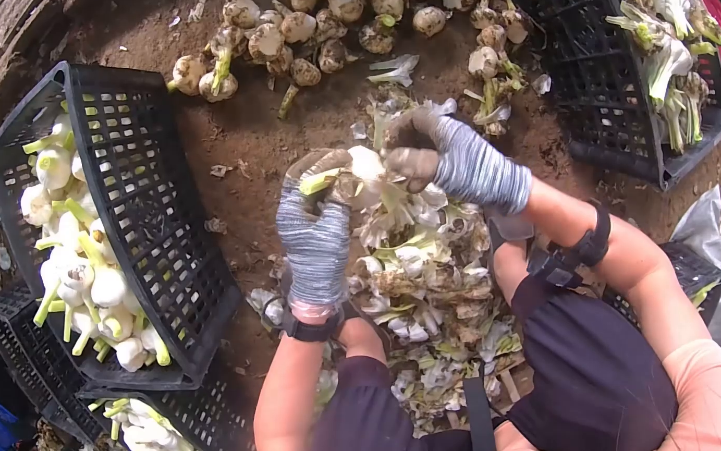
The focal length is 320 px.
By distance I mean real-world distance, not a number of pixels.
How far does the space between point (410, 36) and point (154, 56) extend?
0.43 metres

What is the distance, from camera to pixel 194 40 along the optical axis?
41.0cm

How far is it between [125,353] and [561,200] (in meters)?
0.55

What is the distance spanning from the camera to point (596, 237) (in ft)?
0.83

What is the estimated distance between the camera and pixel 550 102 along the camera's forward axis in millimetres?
452

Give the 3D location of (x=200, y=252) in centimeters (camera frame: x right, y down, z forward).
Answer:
(-25.9, 4.7, 47.5)

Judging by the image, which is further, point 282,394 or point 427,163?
point 282,394

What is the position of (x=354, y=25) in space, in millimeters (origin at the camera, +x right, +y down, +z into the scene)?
(-8, -305, 423)

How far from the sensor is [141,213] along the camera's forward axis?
352 mm

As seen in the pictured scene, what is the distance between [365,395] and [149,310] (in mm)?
273

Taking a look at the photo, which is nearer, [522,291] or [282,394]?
[282,394]

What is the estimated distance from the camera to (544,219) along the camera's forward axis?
0.828ft

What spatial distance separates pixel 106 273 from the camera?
0.29 m

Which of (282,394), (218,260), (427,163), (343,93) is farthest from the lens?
(218,260)

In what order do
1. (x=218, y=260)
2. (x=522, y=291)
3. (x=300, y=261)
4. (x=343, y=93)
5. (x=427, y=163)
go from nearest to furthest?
(x=427, y=163)
(x=300, y=261)
(x=522, y=291)
(x=343, y=93)
(x=218, y=260)

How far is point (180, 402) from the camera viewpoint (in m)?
0.45

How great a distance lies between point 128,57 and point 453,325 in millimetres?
776

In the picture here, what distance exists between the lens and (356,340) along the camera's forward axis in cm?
48.9

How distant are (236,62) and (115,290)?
0.37m

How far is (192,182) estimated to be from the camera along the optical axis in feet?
1.56

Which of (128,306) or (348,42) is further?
(348,42)

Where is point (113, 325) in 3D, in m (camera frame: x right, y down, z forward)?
(-0.297, 0.126, 0.289)

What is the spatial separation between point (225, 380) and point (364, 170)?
58.3 cm
